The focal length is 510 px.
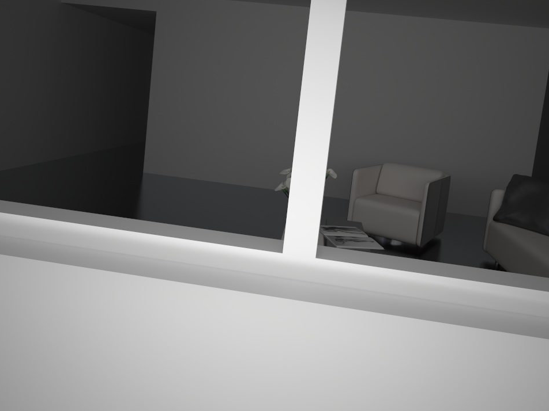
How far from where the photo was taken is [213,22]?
6677 millimetres

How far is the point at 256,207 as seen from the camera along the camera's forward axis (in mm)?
5851

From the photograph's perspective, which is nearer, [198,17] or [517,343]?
[517,343]

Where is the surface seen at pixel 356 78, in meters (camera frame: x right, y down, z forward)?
(1.08, -1.68, 6.59)

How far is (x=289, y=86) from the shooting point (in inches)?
265

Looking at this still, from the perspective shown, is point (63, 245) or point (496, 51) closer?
point (63, 245)

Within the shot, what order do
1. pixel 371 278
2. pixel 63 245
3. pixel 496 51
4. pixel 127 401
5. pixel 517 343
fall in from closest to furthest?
pixel 371 278
pixel 63 245
pixel 517 343
pixel 127 401
pixel 496 51

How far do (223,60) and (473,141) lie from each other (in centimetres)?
350

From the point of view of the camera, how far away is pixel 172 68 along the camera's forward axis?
271 inches

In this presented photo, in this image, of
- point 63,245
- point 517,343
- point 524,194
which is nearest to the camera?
point 63,245

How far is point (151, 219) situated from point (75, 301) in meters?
3.23

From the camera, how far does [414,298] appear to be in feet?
4.00

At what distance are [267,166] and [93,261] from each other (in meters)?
5.80

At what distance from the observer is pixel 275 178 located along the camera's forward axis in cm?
700

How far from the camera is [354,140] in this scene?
22.2 ft

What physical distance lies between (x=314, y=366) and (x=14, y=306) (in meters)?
1.00

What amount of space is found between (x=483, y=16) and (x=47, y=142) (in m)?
6.05

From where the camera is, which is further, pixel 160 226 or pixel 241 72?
pixel 241 72

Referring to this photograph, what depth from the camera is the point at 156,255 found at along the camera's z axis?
1291mm

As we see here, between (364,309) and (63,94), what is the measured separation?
733 cm

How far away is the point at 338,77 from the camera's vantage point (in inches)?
260

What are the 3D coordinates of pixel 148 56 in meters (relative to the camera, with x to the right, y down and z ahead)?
(-2.62, -3.08, 10.27)

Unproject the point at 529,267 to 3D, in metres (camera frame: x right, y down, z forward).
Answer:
(1.88, 0.46, 3.81)
